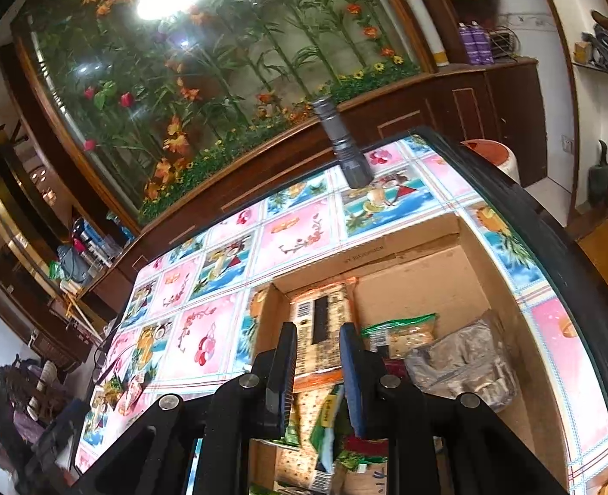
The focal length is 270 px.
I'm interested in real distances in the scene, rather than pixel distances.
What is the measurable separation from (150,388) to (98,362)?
268mm

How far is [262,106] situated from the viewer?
111.3 centimetres

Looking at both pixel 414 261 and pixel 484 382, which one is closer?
pixel 484 382

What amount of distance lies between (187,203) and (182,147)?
29.3 centimetres

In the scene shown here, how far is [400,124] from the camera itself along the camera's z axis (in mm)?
1091

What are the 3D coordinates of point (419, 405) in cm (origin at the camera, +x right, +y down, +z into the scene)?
(3.2, 4.4, 6.0)

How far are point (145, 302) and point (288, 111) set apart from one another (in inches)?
39.31

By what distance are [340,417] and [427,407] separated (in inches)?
2.70

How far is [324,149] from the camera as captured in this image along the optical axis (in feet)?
3.81

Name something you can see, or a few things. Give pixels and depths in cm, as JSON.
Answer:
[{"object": "barcoded cracker packet", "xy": [324, 321], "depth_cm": 21.0}, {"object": "green-topped bag", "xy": [405, 330], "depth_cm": 17.8}, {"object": "grey flashlight", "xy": [341, 144], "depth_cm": 37.3}, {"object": "silvery foil bag", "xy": [466, 364], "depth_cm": 12.1}, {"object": "open cardboard box", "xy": [479, 267], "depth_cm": 18.8}]

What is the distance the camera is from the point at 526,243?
0.610 feet

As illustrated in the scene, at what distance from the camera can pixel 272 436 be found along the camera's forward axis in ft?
0.20

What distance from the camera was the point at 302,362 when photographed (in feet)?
0.59

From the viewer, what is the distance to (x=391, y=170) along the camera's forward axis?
0.40 metres

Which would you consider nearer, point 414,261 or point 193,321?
point 414,261

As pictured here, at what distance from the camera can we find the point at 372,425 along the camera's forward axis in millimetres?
60

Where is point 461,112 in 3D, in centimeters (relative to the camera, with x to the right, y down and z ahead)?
(73.7, -65.5, 97.7)

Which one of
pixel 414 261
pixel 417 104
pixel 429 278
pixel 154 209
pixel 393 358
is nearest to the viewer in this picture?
pixel 393 358
